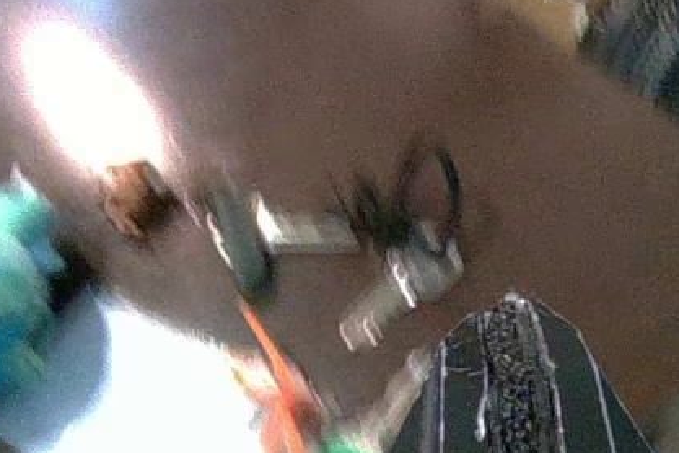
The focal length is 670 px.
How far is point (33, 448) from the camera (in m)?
0.19
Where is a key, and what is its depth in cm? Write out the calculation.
Location: (419, 274)
Edges: (342, 338), (453, 240)
Apparent size = √((453 − 342)² + (338 − 240)²) = 148 px
Actual size ≈ 4.7 cm
Distance from the camera = focal length × actual size / apparent size = 670 × 4.7 / 148 = 21.3 cm
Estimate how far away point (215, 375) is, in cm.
19.6
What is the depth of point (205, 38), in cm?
29.5
